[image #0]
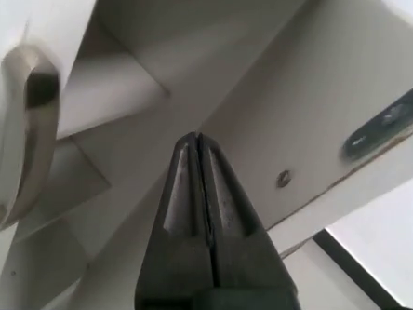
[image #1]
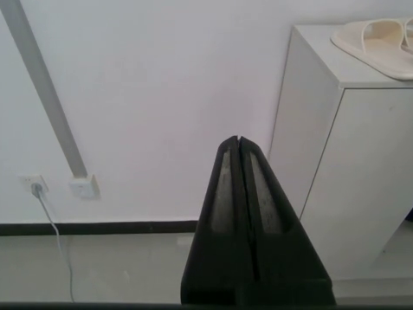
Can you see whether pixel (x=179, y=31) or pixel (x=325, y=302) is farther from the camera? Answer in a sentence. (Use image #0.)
Depth comparison of pixel (x=179, y=31) and pixel (x=325, y=302): the farther is pixel (x=325, y=302).

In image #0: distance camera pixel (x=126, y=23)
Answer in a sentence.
The distance from the camera to pixel (x=126, y=23) comes out to 14.7in.

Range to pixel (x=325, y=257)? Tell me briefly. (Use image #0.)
Looking through the camera, pixel (x=325, y=257) is about 40.6in away.

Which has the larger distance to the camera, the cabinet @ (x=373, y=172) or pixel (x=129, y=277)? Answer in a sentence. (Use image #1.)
Of the cabinet @ (x=373, y=172) and pixel (x=129, y=277), the one sitting further away is pixel (x=129, y=277).

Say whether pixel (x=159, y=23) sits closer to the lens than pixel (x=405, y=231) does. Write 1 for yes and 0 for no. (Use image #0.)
1

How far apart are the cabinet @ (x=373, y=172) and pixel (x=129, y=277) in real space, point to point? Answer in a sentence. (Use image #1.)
In the real scene, the cabinet @ (x=373, y=172) and pixel (x=129, y=277) are separated by 27.3in, point to point.

